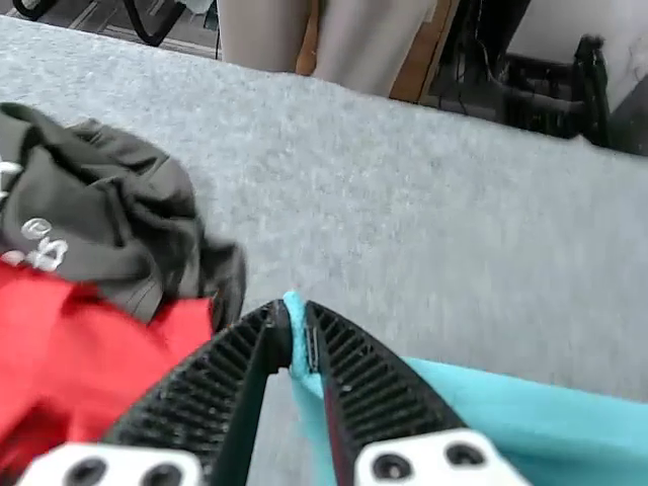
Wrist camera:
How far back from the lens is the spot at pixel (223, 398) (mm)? 93
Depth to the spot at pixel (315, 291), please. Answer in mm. 346
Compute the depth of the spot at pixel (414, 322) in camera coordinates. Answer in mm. 332
